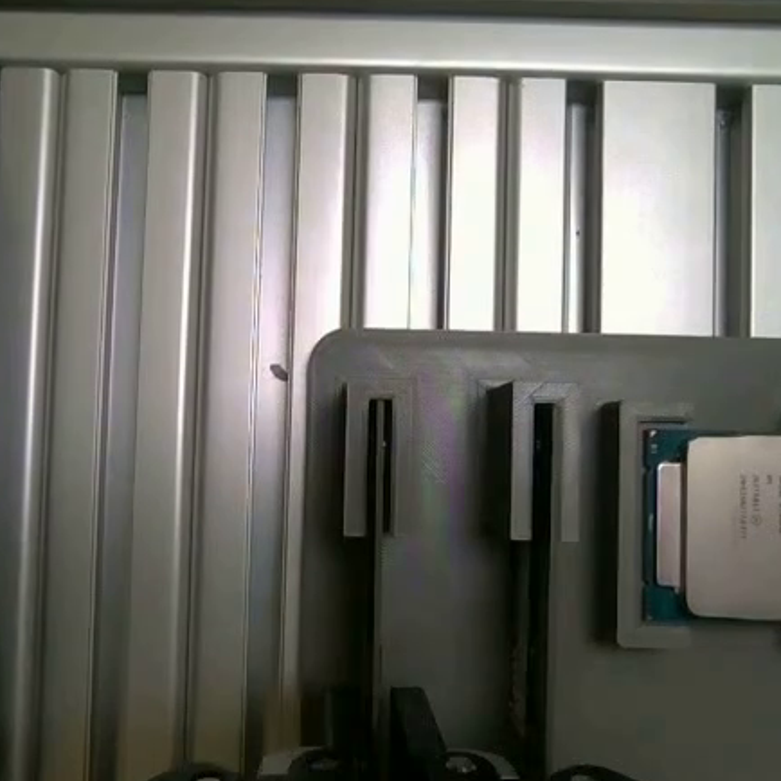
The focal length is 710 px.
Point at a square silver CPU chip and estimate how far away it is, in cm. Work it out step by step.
Position in the image: (765, 497)
Endpoints: (766, 436), (766, 619)
Apparent size = 619 − 436 = 183 px
Real size ≈ 4.2 cm
Distance = focal length × real size / apparent size = 710 × 4.2 / 183 = 16.3 cm
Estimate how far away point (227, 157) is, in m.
0.188
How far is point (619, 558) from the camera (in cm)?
16.5
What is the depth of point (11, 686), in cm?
18.2
